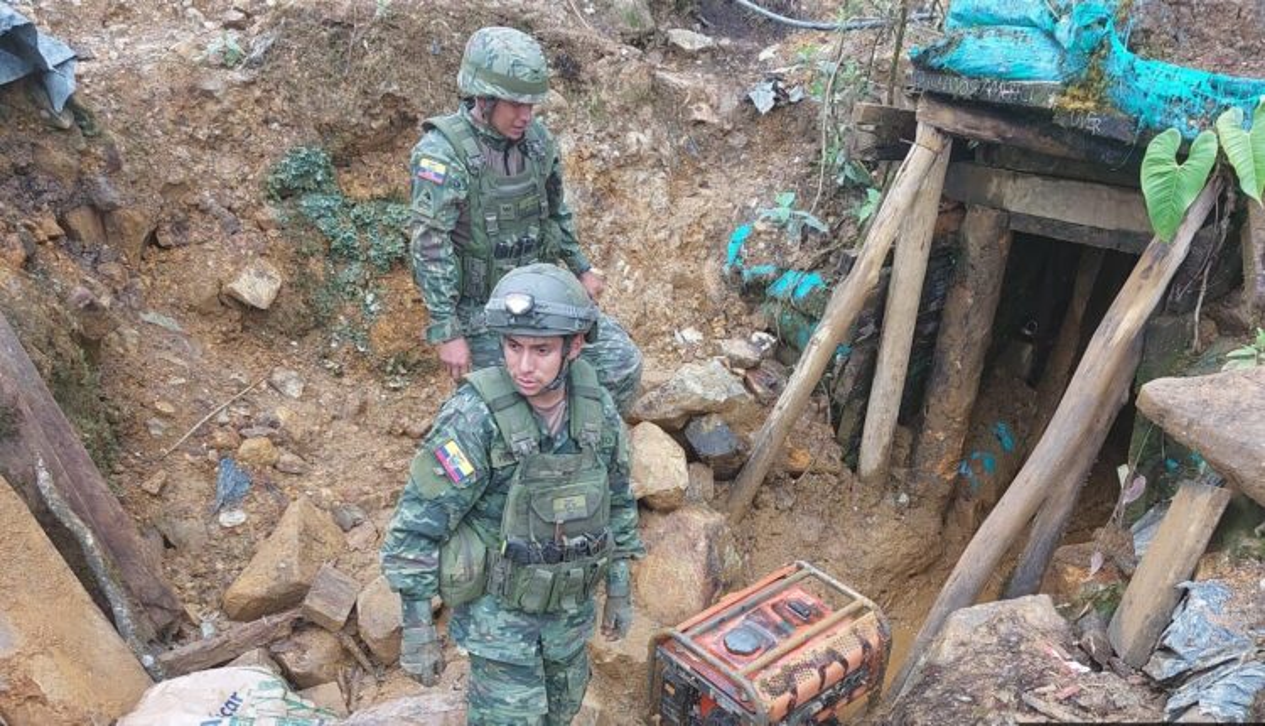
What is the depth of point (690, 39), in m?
7.074
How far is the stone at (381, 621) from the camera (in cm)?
406.2
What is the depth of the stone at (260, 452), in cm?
476.2
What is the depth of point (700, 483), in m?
5.082
